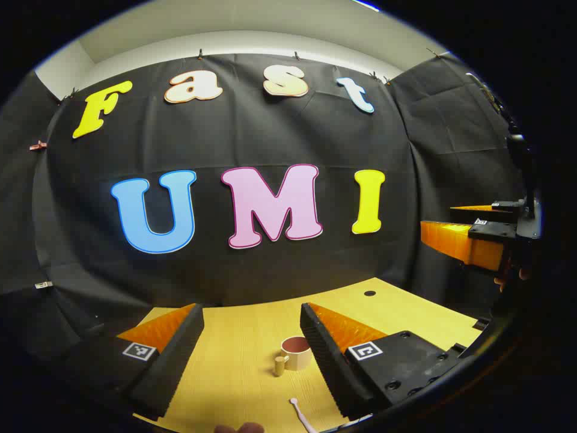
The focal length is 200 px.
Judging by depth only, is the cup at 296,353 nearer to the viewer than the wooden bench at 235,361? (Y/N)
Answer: Y.
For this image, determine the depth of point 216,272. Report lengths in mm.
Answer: 649 mm.
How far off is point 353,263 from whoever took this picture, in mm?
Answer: 812 mm.
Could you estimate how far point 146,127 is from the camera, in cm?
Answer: 50.8 cm.
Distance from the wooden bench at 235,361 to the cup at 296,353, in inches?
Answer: 8.0 in.
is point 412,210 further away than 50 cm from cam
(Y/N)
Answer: Y.
